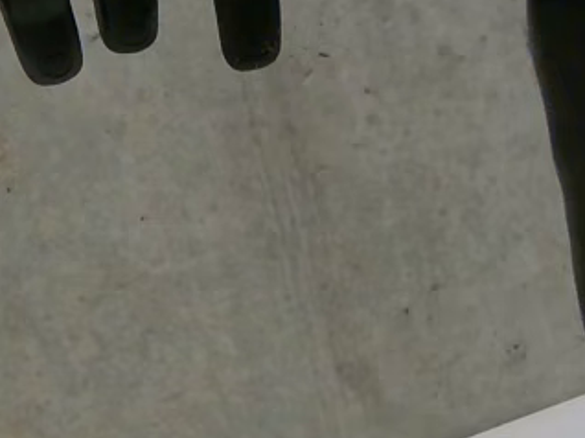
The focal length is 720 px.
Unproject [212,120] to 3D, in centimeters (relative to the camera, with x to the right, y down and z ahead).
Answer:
(-7.7, -9.3, 69.7)

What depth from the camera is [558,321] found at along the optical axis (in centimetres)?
80.2

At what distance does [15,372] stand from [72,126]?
23.5 centimetres

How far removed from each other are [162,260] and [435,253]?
0.283 meters

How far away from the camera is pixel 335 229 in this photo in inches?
28.82

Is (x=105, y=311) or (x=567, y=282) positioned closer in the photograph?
(x=105, y=311)

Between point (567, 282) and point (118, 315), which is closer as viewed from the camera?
point (118, 315)

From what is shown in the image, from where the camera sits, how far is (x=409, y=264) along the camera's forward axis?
2.473 feet

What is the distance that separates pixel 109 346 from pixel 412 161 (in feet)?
1.168

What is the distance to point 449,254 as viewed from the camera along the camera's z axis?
30.14 inches

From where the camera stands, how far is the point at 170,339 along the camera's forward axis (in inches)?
27.16

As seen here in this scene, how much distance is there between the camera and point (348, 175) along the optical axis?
0.734m

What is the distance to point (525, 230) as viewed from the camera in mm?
788

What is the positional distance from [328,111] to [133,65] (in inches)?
7.62

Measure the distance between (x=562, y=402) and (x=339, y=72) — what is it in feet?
1.439

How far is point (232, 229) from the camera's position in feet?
2.310

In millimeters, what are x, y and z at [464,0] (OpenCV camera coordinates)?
(176, -223, 763)

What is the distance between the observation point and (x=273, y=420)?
0.719m

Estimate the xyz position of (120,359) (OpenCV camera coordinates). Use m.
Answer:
(-0.165, 0.135, 0.678)

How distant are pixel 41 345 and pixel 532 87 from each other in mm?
568
